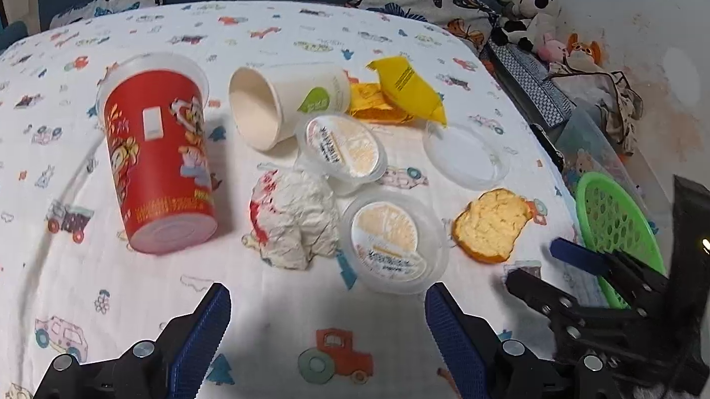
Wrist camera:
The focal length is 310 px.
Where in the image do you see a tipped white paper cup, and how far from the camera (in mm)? (287, 102), 203 mm
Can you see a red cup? yes
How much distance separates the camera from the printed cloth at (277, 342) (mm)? 165
